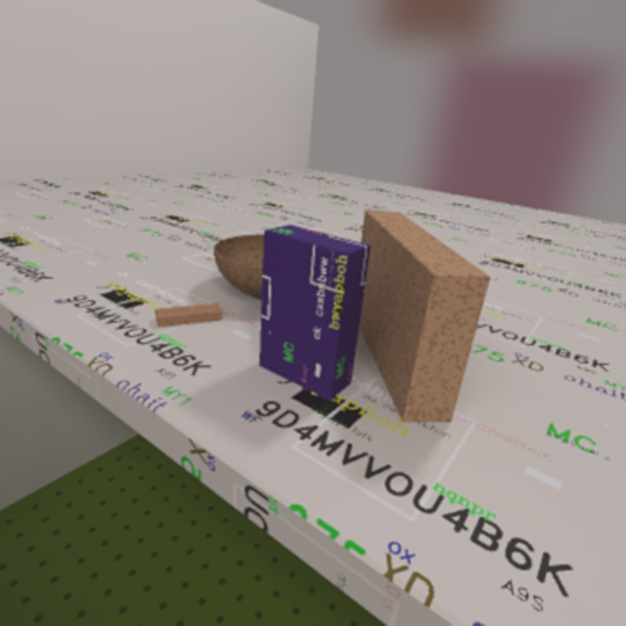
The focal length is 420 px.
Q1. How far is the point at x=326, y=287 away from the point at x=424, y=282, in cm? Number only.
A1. 5.4

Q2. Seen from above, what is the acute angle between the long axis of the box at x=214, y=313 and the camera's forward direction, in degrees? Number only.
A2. 63

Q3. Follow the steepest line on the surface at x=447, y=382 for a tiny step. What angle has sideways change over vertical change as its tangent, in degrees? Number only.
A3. 0

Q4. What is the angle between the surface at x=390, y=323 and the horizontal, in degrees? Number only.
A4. 90

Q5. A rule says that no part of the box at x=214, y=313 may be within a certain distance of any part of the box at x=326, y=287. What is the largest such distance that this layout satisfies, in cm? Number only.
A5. 7.1

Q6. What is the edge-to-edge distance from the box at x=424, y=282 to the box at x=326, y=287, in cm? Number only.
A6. 2.4

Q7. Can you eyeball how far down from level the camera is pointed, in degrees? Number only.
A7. 25

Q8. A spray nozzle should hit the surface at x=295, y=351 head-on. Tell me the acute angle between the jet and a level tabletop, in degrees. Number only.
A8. 0

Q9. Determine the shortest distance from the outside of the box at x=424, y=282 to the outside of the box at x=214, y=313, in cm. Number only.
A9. 11.6

